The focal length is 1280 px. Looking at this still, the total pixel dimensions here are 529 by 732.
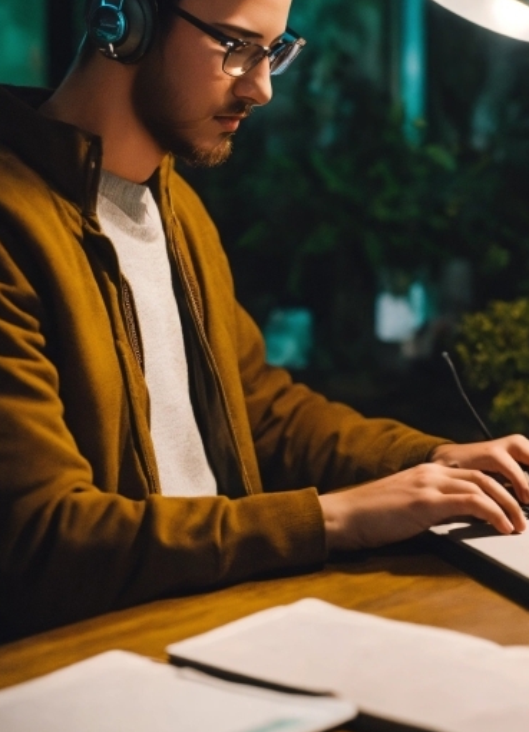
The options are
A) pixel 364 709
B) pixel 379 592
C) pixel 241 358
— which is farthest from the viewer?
pixel 241 358

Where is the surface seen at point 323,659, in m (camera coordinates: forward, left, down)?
(0.95, -0.04, 0.22)

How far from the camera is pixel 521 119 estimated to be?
2545mm

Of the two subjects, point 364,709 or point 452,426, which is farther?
point 452,426

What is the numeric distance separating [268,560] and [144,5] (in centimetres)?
70

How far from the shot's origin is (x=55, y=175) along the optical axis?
1488mm

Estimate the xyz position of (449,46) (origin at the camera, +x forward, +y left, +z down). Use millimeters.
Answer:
(2641, -383, -662)

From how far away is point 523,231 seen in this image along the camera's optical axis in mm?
2362

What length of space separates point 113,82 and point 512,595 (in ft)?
2.66

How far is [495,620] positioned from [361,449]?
1.95 ft

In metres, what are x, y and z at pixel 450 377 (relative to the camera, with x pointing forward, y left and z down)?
(2.10, -0.31, 0.02)

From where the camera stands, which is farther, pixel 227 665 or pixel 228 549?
pixel 228 549

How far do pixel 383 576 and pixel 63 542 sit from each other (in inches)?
12.2

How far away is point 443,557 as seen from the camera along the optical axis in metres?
1.31

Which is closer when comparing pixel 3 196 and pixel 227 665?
pixel 227 665

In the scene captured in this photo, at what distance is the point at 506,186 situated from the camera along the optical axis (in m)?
2.40

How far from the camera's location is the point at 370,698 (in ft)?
2.84

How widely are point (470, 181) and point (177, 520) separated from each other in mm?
1428

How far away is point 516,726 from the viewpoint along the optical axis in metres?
0.80

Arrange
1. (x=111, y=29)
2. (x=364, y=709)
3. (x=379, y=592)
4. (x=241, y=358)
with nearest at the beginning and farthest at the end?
(x=364, y=709)
(x=379, y=592)
(x=111, y=29)
(x=241, y=358)

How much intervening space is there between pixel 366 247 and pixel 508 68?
0.94 m

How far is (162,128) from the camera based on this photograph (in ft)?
5.31

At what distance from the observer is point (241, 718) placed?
0.84 meters
